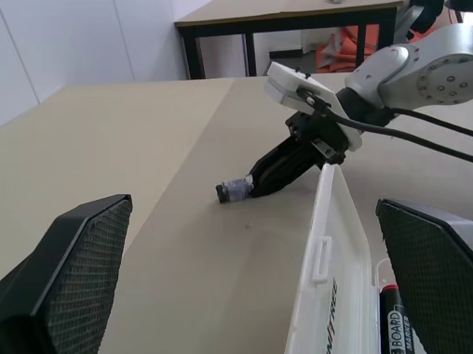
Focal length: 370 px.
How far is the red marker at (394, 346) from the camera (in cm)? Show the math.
Physical span ≈ 1.8 cm
Opposite edges: (381, 347), (414, 345)
Apparent span = √((414 - 381)² + (347 - 345)²) = 33 px
Depth = focal length · physical span / apparent span = 370 · 1.8 / 33 = 20.2 cm
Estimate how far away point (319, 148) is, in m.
0.345
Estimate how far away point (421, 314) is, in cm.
8.1
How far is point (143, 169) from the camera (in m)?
0.451
